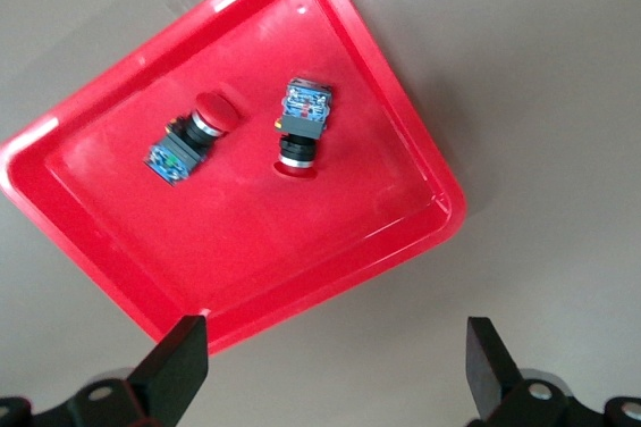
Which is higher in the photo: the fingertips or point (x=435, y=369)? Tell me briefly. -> In the photo, the fingertips appear higher than point (x=435, y=369).
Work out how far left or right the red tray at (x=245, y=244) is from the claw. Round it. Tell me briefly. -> About 4 inches left, I think.
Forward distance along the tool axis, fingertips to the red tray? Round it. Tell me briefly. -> Roughly 10 inches ahead of the tips.
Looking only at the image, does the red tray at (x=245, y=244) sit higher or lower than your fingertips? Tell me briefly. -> The red tray at (x=245, y=244) is higher in the image.
